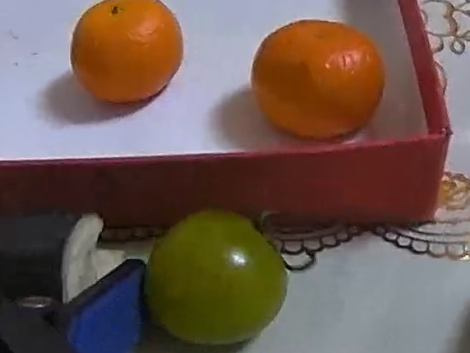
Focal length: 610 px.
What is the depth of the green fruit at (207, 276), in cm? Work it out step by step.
True size ≈ 3.2 cm
Edge pixels: (165, 234), (261, 330)
Apparent size = √((261 - 165)² + (330 - 234)²) = 136 px
Distance = focal length × true size / apparent size = 610 × 3.2 / 136 = 14.4 cm
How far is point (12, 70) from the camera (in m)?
0.25
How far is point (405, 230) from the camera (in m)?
0.18
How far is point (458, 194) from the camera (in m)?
0.19
